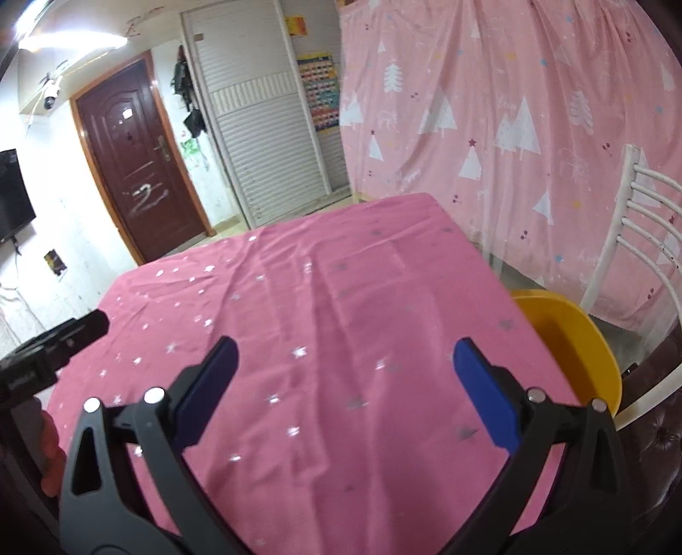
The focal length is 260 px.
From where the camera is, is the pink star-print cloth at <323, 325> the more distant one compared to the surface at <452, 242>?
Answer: No.
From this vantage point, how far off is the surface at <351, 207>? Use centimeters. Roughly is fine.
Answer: 35 centimeters.
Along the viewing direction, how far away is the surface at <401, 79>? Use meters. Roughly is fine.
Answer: 1.00 meters.
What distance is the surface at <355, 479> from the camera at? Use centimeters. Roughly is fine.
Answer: 10 centimeters.
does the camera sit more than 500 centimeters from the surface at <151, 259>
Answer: No.
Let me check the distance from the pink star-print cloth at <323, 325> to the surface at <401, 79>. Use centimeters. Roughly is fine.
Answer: 128 centimeters.
